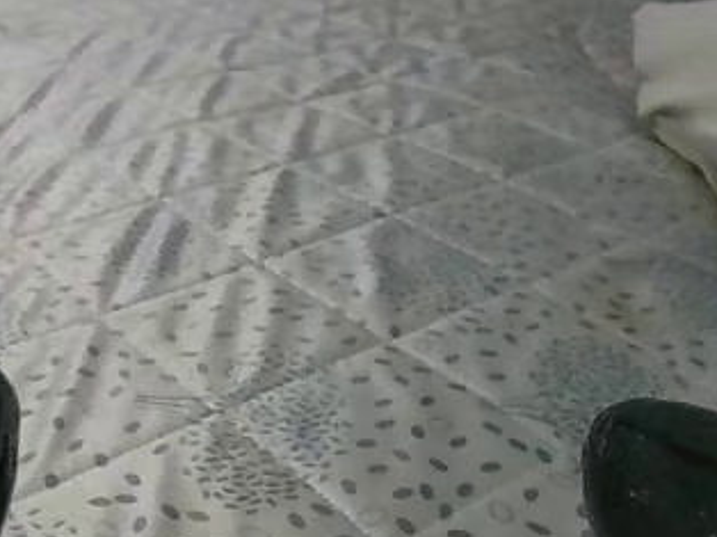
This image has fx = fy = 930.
[INFO] the spot at (323, 357) z-depth: 423 millimeters
[INFO] true distance the spot at (323, 357) to the spot at (693, 78): 359 millimeters
[INFO] the spot at (492, 421) vs the spot at (693, 78) closest: the spot at (492, 421)
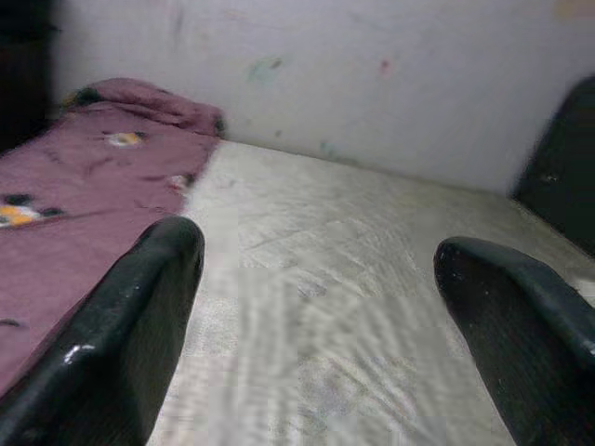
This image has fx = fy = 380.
[INFO] the spot at (361, 259) z-depth: 871 millimeters
[INFO] true distance the spot at (258, 362) to the spot at (361, 259): 396 millimeters
[INFO] the spot at (261, 264) vs the spot at (210, 320) closest: the spot at (210, 320)
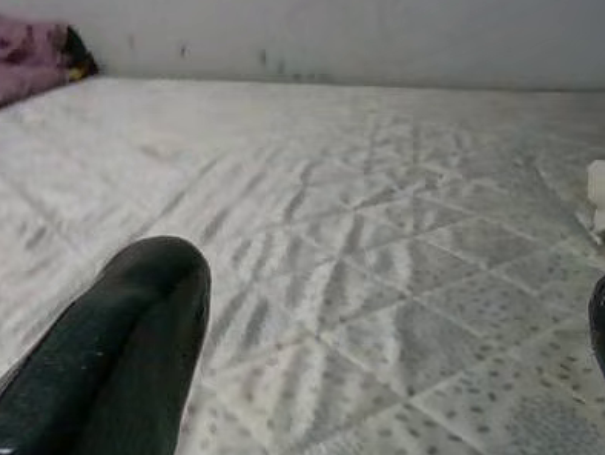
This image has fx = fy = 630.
[INFO] the spot at (94, 226) z-depth: 680 millimeters
[INFO] true distance the spot at (455, 132) to the spot at (74, 156): 577 millimeters
[INFO] the spot at (447, 438) vs the spot at (455, 132) closest: the spot at (447, 438)
